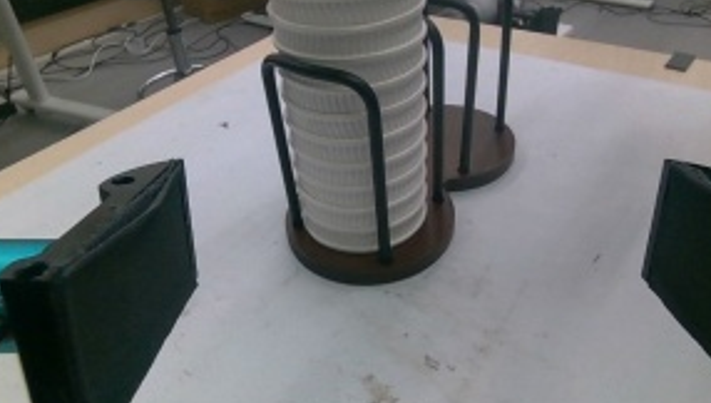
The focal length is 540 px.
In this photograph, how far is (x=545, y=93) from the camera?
19.01 inches

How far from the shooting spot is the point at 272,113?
11.42 inches

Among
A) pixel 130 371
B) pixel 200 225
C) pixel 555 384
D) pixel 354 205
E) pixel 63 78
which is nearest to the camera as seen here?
pixel 130 371

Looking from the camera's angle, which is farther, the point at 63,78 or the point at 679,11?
the point at 679,11

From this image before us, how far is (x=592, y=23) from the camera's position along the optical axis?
7.725ft

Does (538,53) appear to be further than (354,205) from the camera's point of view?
Yes

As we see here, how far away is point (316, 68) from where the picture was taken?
0.243m

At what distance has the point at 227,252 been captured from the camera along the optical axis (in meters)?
0.342

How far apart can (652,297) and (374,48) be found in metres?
0.200

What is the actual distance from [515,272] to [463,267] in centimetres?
3.0

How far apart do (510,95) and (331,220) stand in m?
0.256

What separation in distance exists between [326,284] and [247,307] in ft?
0.151

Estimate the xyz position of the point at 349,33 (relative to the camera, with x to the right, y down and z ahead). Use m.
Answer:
(-0.003, -0.074, 0.235)

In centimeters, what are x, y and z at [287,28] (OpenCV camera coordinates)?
(-3.1, -7.9, 24.5)

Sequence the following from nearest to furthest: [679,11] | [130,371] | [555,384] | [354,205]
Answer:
1. [130,371]
2. [555,384]
3. [354,205]
4. [679,11]

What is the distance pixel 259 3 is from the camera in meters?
2.679

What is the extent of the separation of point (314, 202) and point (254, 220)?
75mm

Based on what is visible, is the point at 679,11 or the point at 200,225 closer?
the point at 200,225

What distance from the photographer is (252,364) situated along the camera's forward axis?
0.904ft

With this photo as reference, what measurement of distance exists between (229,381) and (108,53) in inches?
96.42

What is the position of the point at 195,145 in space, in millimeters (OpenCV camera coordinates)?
(-133, -47, 449)

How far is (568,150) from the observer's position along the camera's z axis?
405 mm

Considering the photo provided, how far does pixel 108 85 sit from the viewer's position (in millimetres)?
2090
